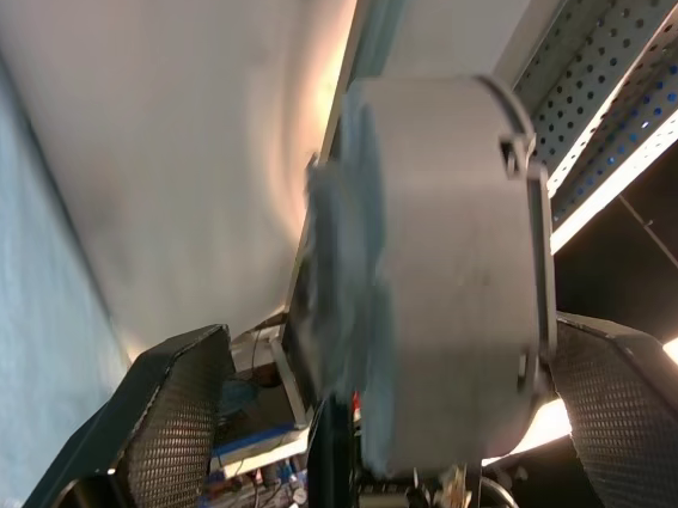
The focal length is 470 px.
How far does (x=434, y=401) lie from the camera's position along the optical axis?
87 millimetres

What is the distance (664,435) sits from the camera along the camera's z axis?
2.60 inches

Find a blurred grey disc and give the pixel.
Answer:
(337, 279)

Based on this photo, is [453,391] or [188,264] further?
[188,264]

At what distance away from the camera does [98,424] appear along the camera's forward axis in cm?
6.6

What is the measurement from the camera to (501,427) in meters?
0.092

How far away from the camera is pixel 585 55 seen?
1.918 ft

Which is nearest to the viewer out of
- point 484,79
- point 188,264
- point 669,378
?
point 669,378

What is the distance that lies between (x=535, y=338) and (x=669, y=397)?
0.023 m

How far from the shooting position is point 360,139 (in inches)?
3.70

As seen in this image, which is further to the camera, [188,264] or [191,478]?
[188,264]

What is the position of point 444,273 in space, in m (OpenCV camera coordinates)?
(0.018, 0.003, 0.080)

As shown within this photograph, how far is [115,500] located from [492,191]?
0.074 meters

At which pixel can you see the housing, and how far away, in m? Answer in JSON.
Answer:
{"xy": [457, 267], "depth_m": 0.080}

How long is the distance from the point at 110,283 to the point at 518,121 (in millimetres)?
911

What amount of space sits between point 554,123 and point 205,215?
1.855ft

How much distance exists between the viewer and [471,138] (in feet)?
0.289

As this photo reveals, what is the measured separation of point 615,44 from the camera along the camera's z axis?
1.771 ft

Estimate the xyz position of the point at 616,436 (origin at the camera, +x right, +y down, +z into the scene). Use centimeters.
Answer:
(4.5, 2.9, 7.4)
